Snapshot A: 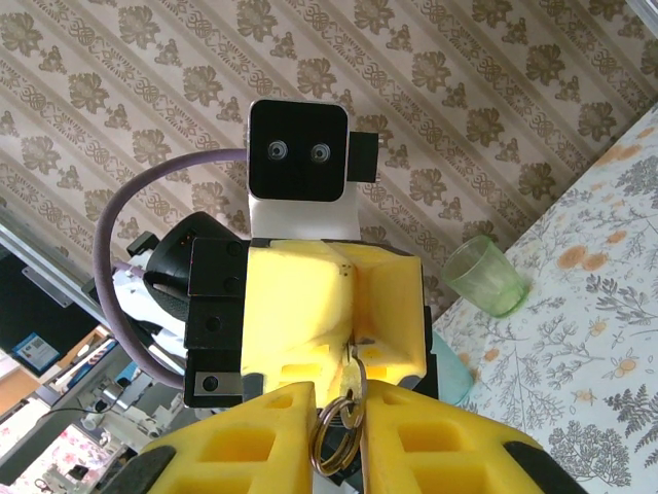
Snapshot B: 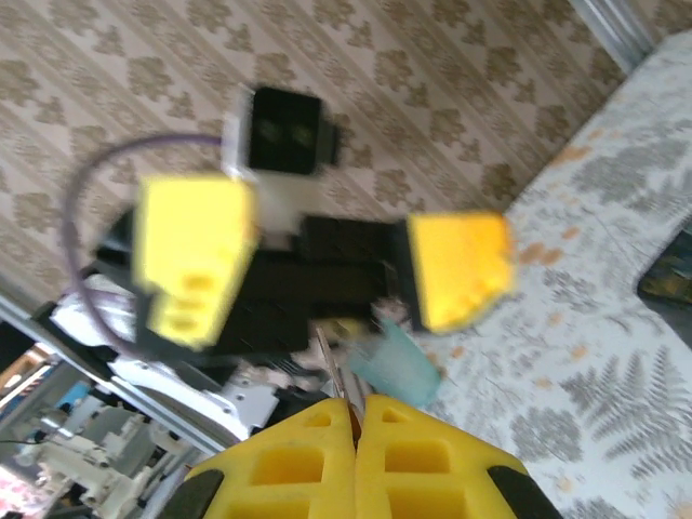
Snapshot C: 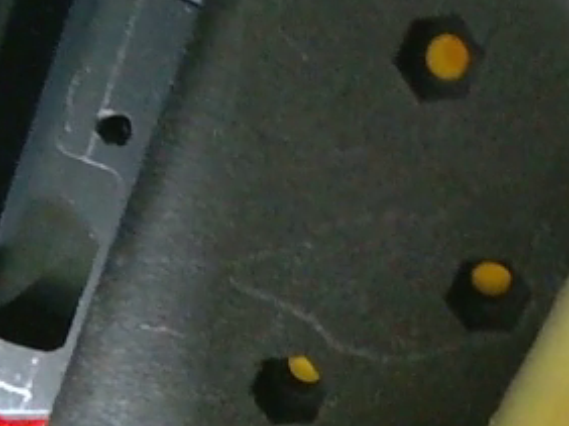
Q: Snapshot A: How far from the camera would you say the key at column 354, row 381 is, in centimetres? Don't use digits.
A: nine centimetres
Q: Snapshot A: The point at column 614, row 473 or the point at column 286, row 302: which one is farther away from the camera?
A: the point at column 614, row 473
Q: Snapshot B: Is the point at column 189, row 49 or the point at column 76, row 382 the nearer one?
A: the point at column 189, row 49
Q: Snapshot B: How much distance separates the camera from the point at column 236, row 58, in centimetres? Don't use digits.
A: sixty-seven centimetres
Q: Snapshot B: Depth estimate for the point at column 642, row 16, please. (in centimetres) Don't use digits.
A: sixty-nine centimetres
